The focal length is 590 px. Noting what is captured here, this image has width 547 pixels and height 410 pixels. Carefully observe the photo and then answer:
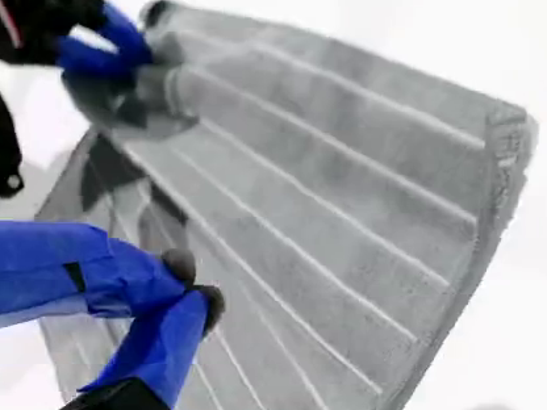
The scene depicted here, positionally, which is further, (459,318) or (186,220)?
(186,220)

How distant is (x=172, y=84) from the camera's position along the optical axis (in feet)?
1.058

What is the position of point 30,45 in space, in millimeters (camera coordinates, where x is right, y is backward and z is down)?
(-127, -312, -83)

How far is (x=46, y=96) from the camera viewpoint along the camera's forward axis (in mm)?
468

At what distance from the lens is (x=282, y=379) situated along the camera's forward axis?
249mm

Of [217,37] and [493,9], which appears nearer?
[493,9]

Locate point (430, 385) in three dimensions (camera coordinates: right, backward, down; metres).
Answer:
(0.056, -0.213, 0.065)

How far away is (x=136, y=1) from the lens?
0.382 m

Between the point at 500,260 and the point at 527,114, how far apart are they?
4.9 centimetres

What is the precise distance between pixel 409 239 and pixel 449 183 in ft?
0.081

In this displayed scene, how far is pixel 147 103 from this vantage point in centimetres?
33.8

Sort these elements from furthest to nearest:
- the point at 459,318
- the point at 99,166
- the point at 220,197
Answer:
the point at 99,166 > the point at 220,197 > the point at 459,318

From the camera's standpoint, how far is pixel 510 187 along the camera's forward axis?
203mm

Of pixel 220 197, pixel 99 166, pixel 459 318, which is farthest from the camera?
pixel 99 166

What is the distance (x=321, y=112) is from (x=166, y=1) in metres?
0.149

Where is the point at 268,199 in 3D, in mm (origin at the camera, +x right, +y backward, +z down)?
(-2, -270, -3)

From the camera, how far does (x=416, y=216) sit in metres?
0.221

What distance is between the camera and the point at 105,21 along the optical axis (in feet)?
1.058

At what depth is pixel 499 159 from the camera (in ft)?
0.677

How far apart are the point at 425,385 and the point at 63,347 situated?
25.6 centimetres
